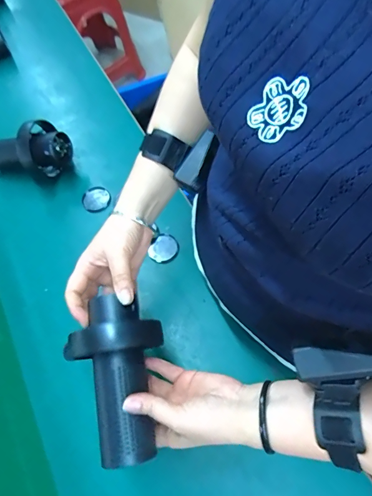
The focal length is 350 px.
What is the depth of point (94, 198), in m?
0.63
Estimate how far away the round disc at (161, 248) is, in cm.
57.5
